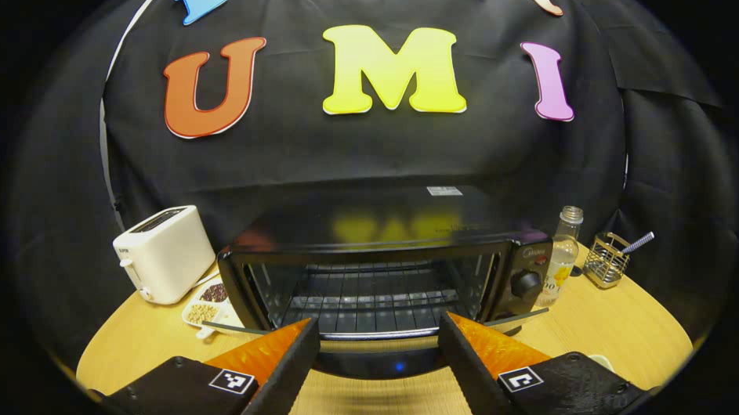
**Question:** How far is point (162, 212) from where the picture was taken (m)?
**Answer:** 0.408 metres.

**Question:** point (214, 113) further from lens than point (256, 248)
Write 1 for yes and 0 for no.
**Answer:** 1

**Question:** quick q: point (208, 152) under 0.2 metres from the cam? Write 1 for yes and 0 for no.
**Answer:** 0

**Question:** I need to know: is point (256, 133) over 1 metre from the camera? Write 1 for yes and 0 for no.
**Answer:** 0

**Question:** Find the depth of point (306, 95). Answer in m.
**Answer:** 0.480 metres.

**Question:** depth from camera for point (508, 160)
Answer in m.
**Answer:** 0.538 metres.

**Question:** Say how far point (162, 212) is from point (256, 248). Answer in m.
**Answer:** 0.411 metres.

